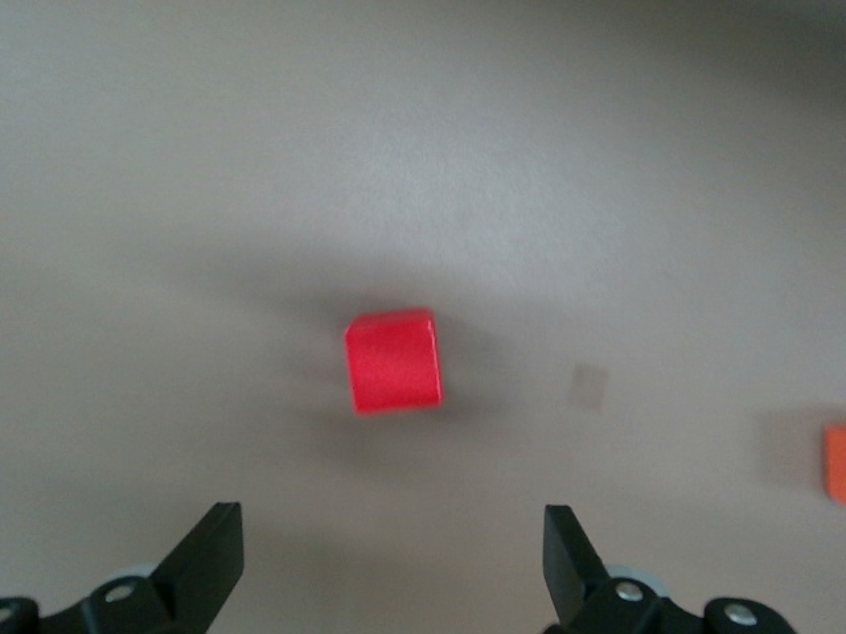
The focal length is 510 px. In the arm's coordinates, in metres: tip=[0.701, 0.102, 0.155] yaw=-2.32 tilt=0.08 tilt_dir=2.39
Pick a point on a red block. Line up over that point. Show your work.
Red block: pixel (393, 361)
Spot straight below the gripper: (408, 399)
Error right in the image ≈ -0.007 m
Error up in the image ≈ 0.021 m
Image right, in the arm's axes = (cos(yaw), sin(yaw)) = (cos(-2.32), sin(-2.32)) = (-0.681, -0.732)
Image up, in the arm's axes = (-sin(yaw), cos(yaw)) = (0.732, -0.681)
Move = error right · image right + error up · image up = -0.007 · (-0.681, -0.732) + 0.021 · (0.732, -0.681) = (0.020, -0.009) m
New position = tip + move = (0.701, 0.102) + (0.020, -0.009) = (0.721, 0.093) m
Length of the move = √(0.020² + (-0.009)²) = 0.022 m
Already lined up (within 0.02 m)? 0.022 ≥ 0.02, so no
